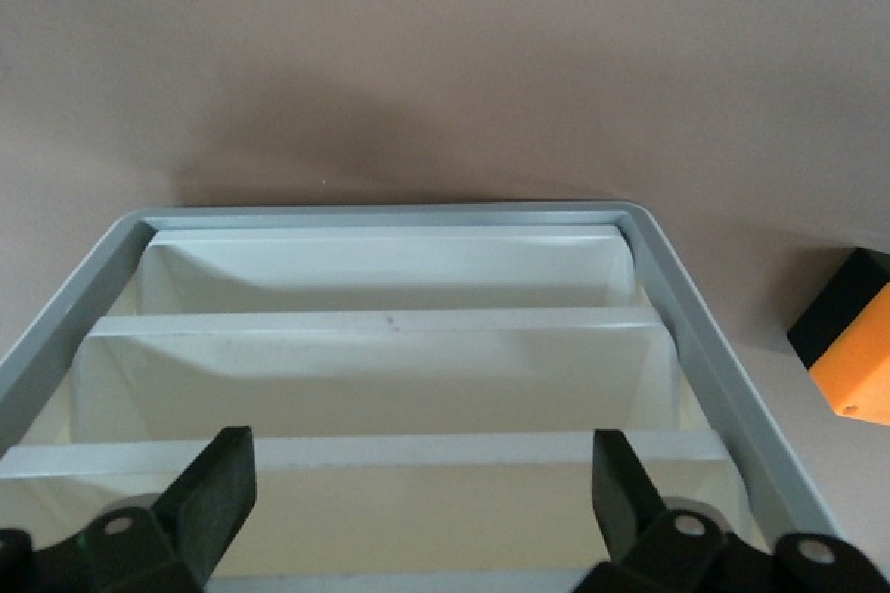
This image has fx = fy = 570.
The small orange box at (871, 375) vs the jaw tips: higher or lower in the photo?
Higher.
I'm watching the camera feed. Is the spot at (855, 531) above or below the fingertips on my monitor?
Below.
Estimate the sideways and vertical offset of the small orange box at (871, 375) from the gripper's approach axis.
Right by 236 millimetres / down by 22 millimetres.
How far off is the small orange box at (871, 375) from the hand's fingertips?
278 millimetres.
